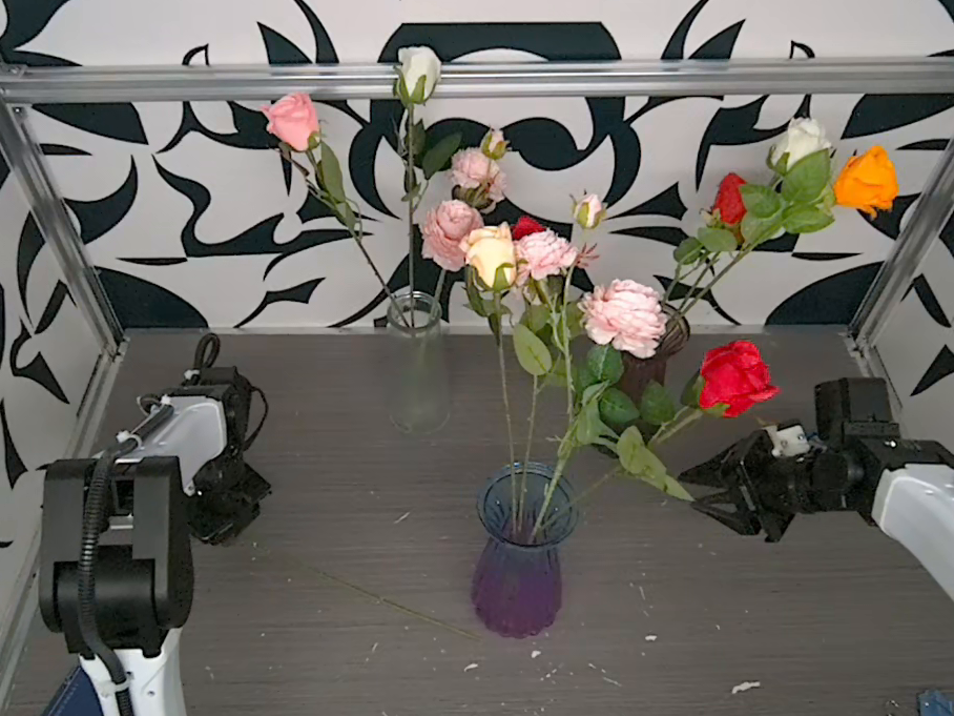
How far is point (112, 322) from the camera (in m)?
1.262
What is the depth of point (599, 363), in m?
0.725
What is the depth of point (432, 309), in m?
0.997
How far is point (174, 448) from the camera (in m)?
0.662
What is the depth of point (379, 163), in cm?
107.1
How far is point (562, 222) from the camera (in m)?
1.143
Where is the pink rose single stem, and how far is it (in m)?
(323, 168), 0.891 m
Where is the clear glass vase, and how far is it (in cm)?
(417, 354), 104.7 cm
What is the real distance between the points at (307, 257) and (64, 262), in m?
0.343
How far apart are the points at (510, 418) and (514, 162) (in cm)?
45.4
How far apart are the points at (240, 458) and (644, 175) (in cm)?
66.3
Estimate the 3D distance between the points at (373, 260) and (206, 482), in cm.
32.5
